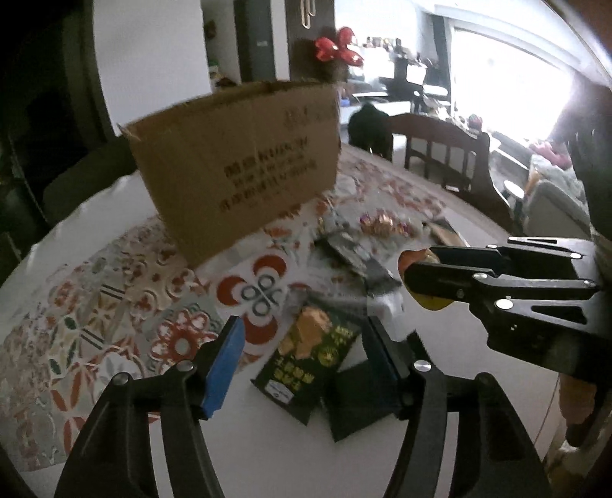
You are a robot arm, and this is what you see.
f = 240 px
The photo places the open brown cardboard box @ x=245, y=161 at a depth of 205 mm.
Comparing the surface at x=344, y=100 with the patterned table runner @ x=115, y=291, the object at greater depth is the surface at x=344, y=100.
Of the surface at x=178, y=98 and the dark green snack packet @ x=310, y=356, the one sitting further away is the surface at x=178, y=98.
